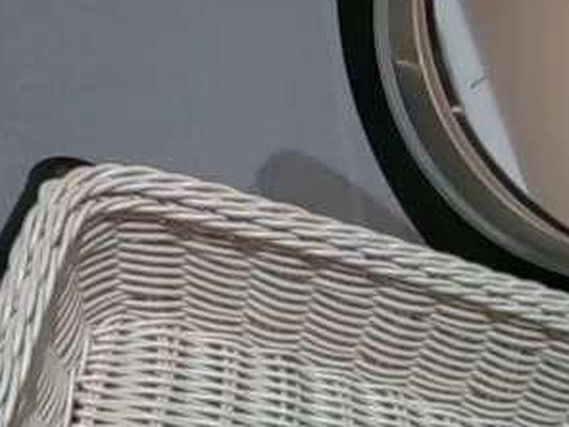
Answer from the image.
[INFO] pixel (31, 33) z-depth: 946 millimetres
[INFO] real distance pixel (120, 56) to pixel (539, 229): 679 millimetres
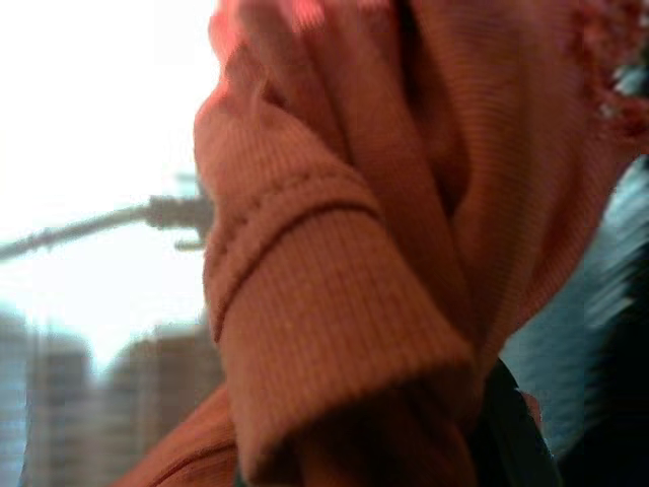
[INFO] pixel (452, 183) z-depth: 80 millimetres
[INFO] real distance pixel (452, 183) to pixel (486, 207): 8 millimetres
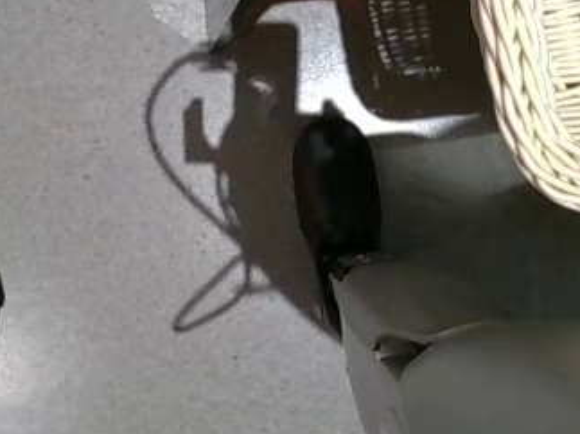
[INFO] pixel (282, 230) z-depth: 615 millimetres
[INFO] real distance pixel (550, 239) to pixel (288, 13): 289 millimetres
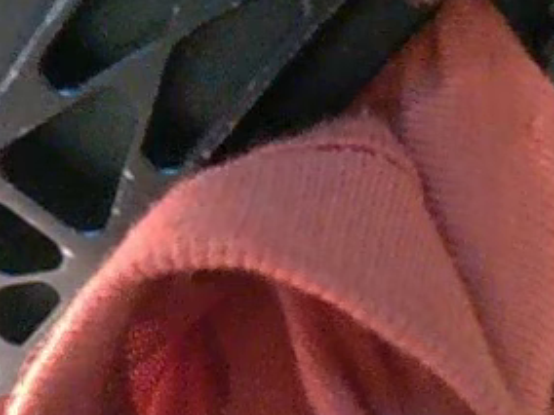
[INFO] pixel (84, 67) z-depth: 68 millimetres
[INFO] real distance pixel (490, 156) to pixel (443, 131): 5 millimetres
